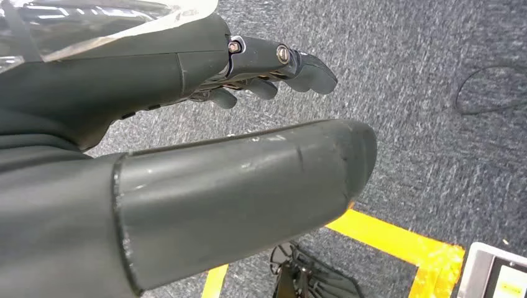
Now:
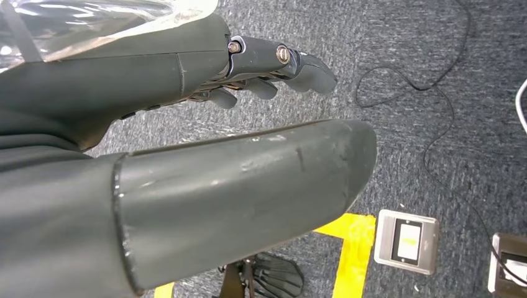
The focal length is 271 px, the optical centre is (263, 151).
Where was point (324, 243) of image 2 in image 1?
[393, 266]
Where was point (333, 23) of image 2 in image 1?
[435, 9]
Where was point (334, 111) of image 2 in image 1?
[424, 116]
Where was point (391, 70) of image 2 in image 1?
[511, 70]
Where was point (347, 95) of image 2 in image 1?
[443, 98]
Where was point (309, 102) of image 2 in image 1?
[394, 103]
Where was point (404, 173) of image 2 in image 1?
[513, 202]
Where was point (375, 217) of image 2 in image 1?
[465, 249]
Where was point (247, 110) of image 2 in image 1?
[319, 107]
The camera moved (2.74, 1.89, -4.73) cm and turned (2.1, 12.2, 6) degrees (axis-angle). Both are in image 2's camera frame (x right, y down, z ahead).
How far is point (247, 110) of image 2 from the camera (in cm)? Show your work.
Match in image 1: (319, 107)
Lens distortion: small
Without the rotation = (319, 107) rotated by (-2.1, -12.2, -6) degrees = (256, 115)
Parallax in x = 256 - 247 = 9 px, too small to triangulate
Depth: about 77.7 cm
